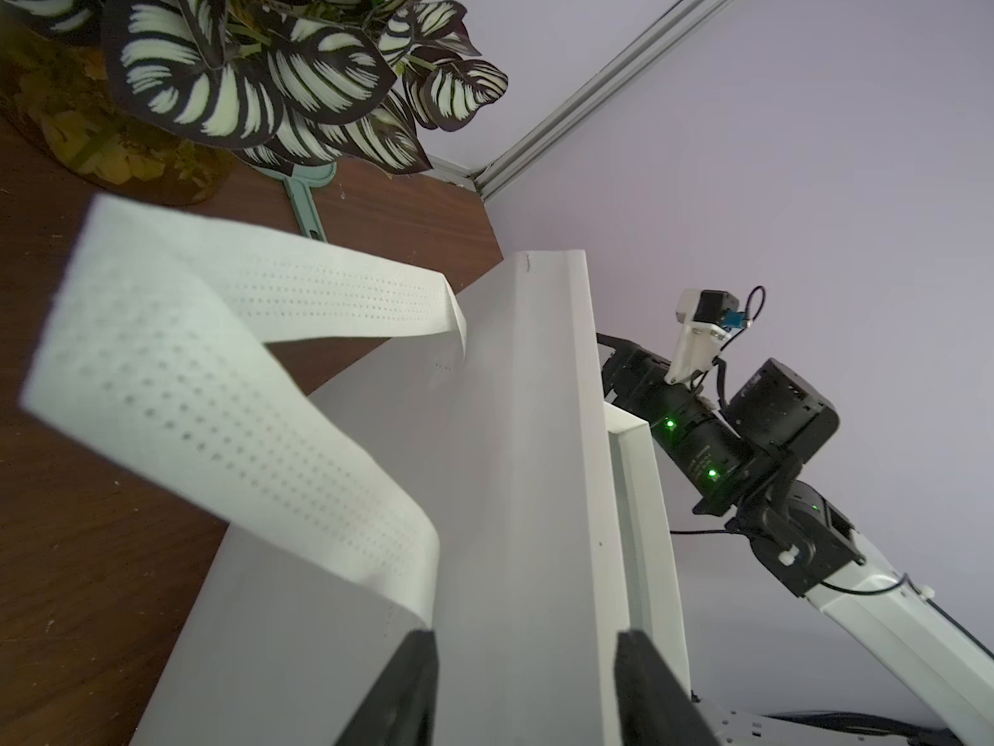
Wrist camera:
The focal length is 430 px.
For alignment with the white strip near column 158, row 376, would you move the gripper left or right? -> Looks like left.
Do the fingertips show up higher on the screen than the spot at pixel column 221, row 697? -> Yes.
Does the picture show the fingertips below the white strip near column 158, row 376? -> Yes.
